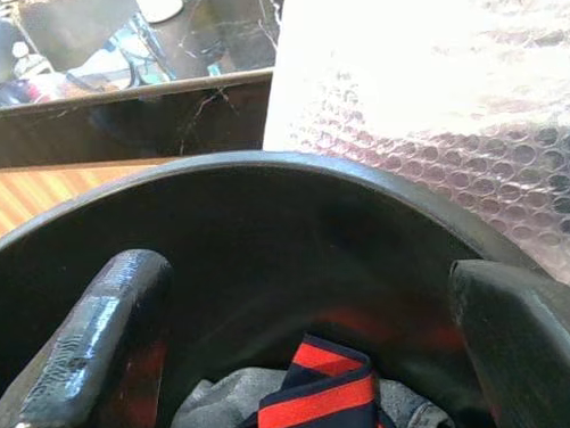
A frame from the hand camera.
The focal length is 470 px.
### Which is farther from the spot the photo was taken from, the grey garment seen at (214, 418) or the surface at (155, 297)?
Looks like the grey garment seen at (214, 418).

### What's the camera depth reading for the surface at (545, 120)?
I'd estimate 6.2 inches.

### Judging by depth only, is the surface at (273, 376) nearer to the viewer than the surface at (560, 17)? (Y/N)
N

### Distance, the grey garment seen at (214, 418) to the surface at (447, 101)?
My estimate is 8.4 inches.

